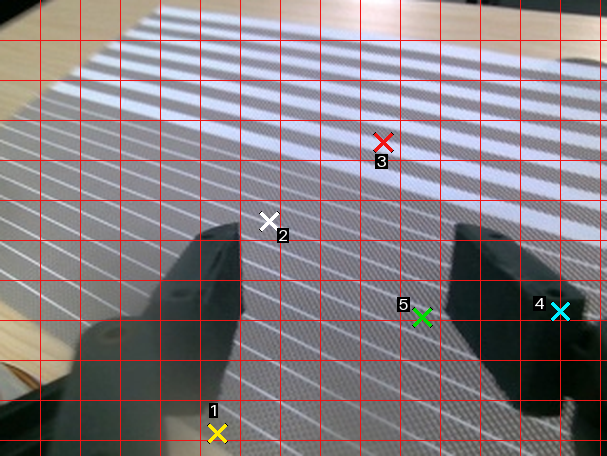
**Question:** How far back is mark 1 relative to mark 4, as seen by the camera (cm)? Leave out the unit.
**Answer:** 9.8

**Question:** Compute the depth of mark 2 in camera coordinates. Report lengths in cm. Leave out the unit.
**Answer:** 22.9

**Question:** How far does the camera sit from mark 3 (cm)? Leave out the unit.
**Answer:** 25.4

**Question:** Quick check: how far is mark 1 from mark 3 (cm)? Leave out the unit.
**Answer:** 18.1

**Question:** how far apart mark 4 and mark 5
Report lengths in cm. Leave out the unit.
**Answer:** 11.8

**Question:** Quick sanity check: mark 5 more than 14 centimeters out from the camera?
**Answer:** Yes.

